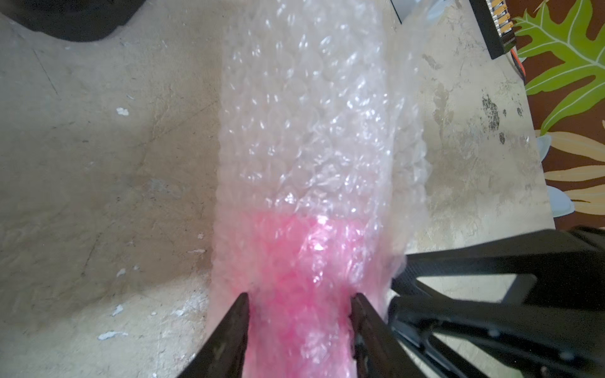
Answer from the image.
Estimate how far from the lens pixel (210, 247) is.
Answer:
5.9 in
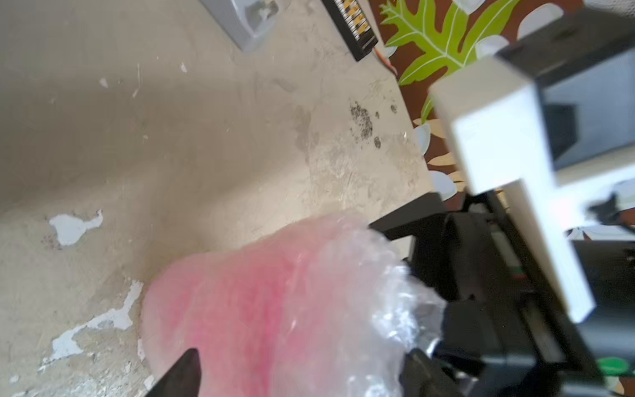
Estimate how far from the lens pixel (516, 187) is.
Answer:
3.7 in
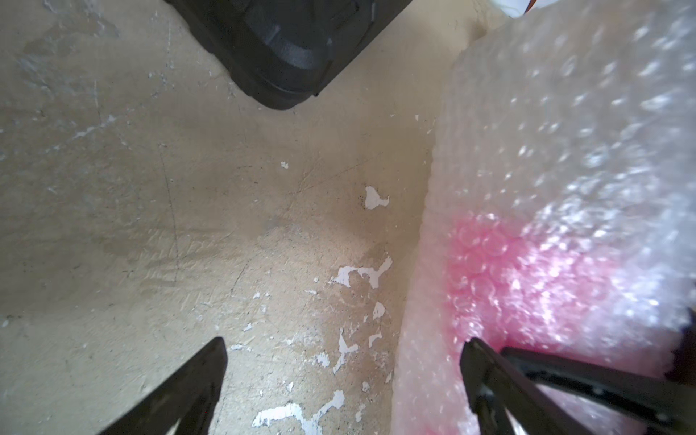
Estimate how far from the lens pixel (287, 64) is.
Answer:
5.4 in
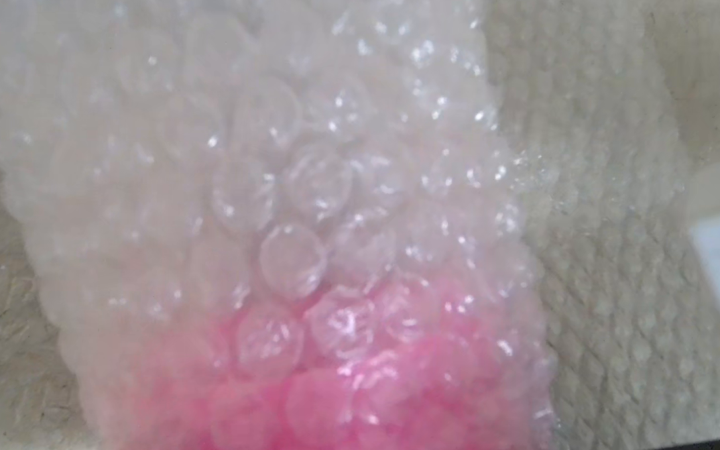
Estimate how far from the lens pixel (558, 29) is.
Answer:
6.7 in
